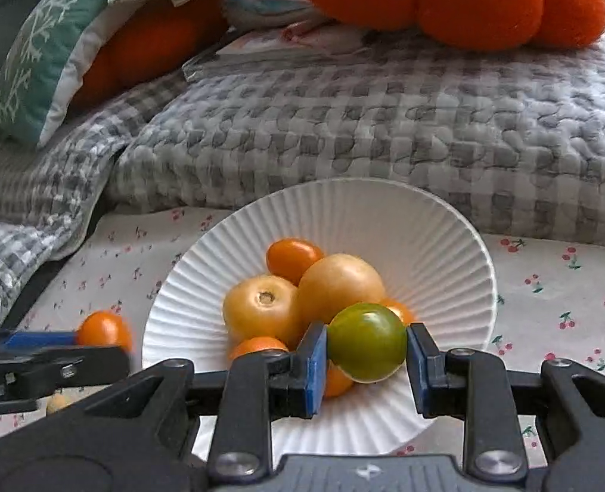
Less than 100 centimeters between the lens and point 69,189?
yes

Which is closer to where the photo was taken from, point 298,315 or point 346,163?
point 298,315

How far does point 305,61 lie from the point of view of this shot? Measure in centimeters. Just the number.
44.0

Depth estimate for point 393,349, please. Measure in centimeters. Just the number.
13.2

Is the gap between the camera and point 596,318 smaller than 10 centimeters?
no

How far is point 206,307 from me, looking through this camera? Measure in centimeters. Just the number.
29.1

